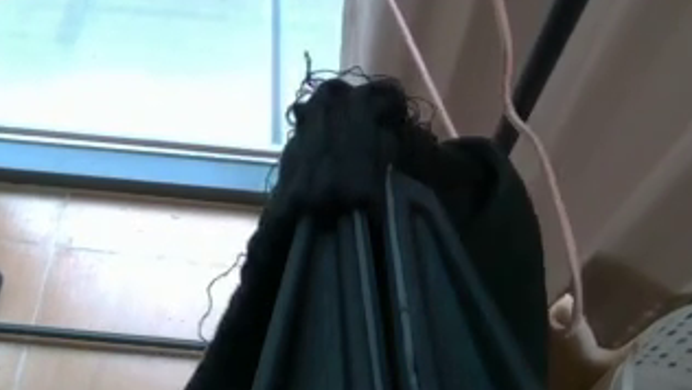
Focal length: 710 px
Query: Tell me the distance from the camera to the surface at (36, 31).
a) 60 cm
b) 13 cm
c) 126 cm
d) 28 cm
Result: c)
Query: Tell me the distance from the camera to the surface at (90, 373).
a) 246 cm
b) 126 cm
Result: b)
Query: Tell me the distance from the camera to the surface at (222, 18).
a) 121 cm
b) 45 cm
c) 28 cm
d) 74 cm
Result: a)
Query: Tell me the distance from the camera to the surface at (136, 213).
a) 144 cm
b) 71 cm
Result: a)
Query: Tell me the distance from the camera to the surface at (86, 64).
a) 64 cm
b) 133 cm
c) 31 cm
Result: b)
Query: Tell me the distance from the camera to the surface at (577, 382).
a) 92 cm
b) 135 cm
c) 62 cm
d) 42 cm
Result: b)
Query: Along the viewing direction, how far away is the surface at (651, 97)?
a) 78 cm
b) 44 cm
Result: a)
